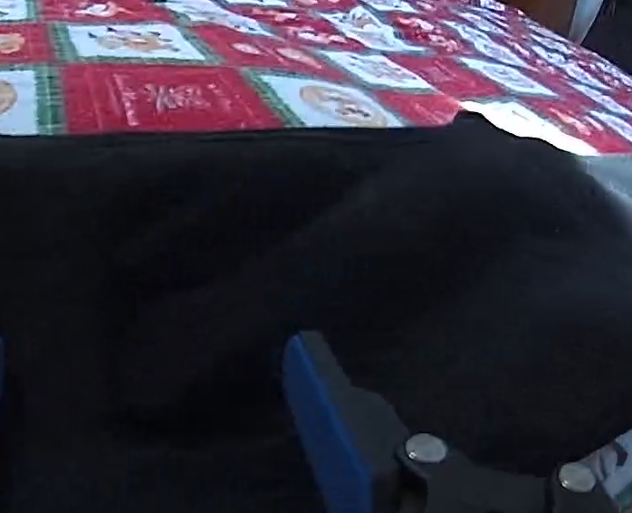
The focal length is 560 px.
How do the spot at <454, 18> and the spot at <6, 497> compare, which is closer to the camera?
Pretty sure it's the spot at <6, 497>.
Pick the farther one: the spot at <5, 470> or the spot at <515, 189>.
I'd go with the spot at <515, 189>.
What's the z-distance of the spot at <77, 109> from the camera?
It's 21.0 centimetres away.
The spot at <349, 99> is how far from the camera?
The spot at <349, 99> sits about 31.0 centimetres away.
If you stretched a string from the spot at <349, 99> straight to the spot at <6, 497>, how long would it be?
About 27.3 centimetres apart.
